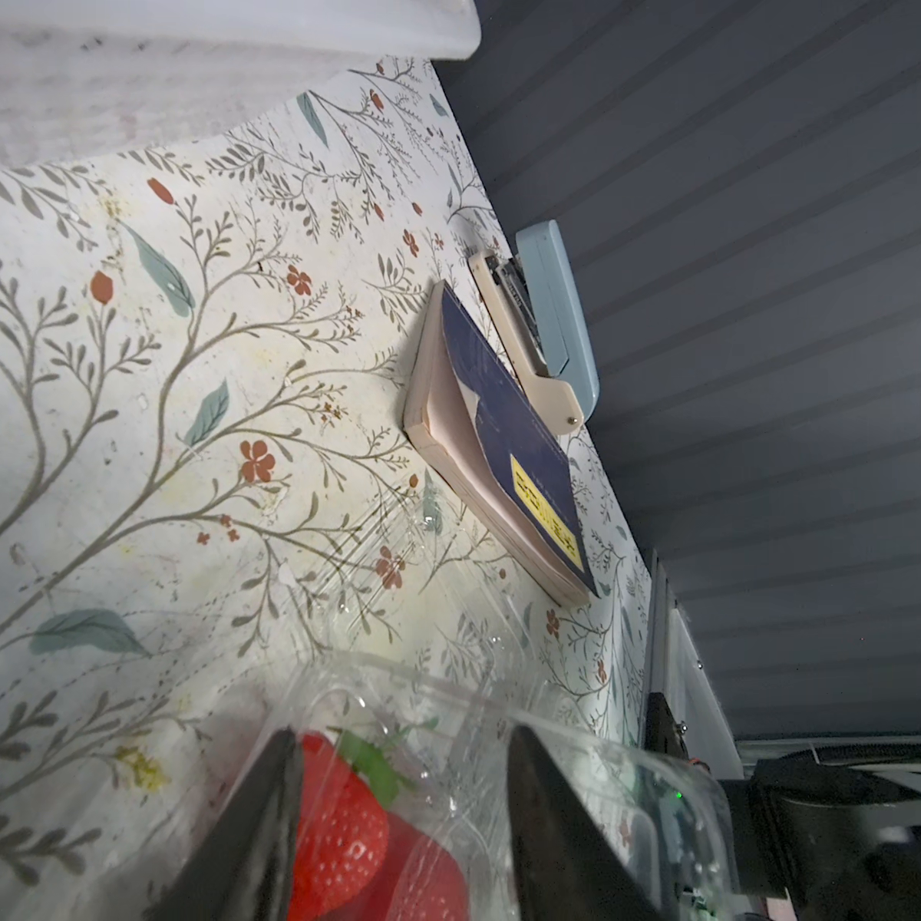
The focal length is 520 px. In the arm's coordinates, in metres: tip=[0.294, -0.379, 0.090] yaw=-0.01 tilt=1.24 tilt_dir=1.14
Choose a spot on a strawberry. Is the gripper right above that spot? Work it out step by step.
Strawberry: at (341, 817)
Going straight down, the gripper lands at: (186, 772)
Error right in the picture ≈ 0.024 m
Error up in the picture ≈ -0.009 m
Picture right, in the arm's axes = (cos(yaw), sin(yaw)) = (cos(-0.01), sin(-0.01)) = (1.000, -0.010)
Picture up, in the arm's axes = (-sin(yaw), cos(yaw)) = (0.010, 1.000)
Move = error right × picture right + error up × picture up = 0.024 × (1.000, -0.010) + (-0.009) × (0.010, 1.000) = (0.024, -0.009) m
Goal = tip + move = (0.294, -0.379) + (0.024, -0.009) = (0.318, -0.388) m
Distance to move = √(0.024² + (-0.009)²) = 0.026 m
Lined up (within 0.02 m)? 0.026 ≥ 0.02, so no
